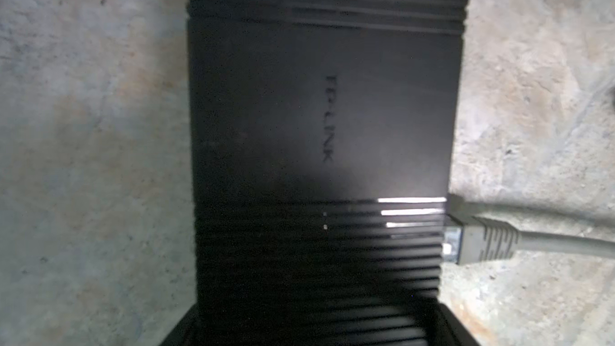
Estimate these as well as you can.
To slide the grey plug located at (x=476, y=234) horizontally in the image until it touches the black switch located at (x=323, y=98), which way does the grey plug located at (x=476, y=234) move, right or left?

left

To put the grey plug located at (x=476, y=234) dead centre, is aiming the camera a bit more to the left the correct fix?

no

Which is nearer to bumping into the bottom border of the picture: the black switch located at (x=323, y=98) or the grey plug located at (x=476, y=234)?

the grey plug

